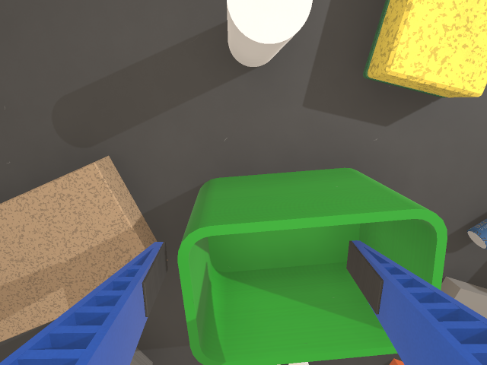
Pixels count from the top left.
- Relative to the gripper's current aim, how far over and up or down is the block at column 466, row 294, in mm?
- 178 millimetres right, 78 millimetres down
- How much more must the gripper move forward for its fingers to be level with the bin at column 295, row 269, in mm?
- About 76 millimetres
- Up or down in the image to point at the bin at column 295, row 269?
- Down
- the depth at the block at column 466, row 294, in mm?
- About 242 millimetres
